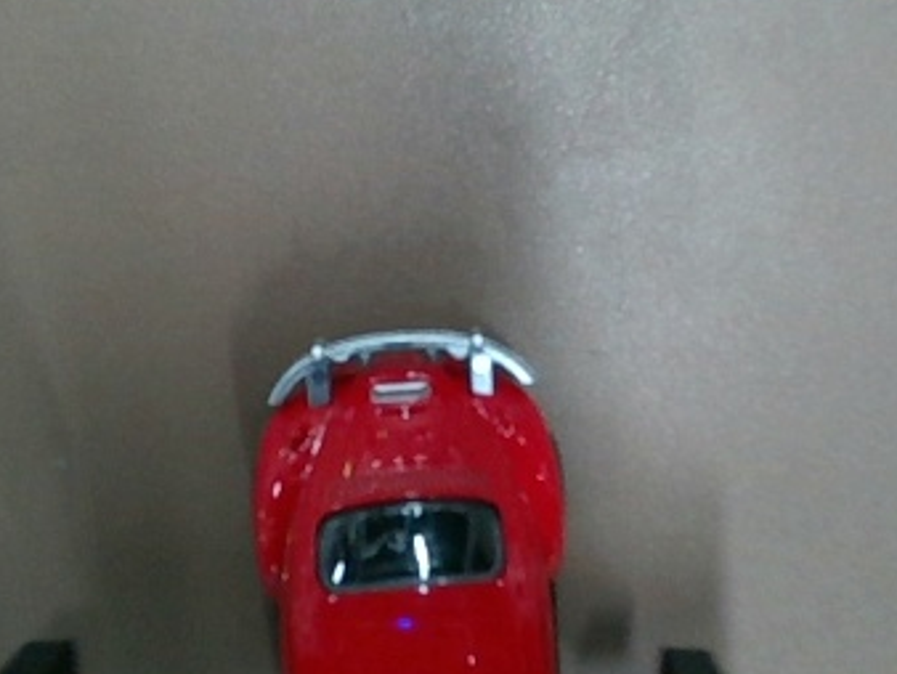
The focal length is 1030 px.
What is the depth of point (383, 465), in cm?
13.4
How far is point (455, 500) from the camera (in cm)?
13.1
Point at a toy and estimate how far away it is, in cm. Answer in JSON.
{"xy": [407, 518], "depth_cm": 13.0}
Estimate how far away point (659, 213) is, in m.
0.17
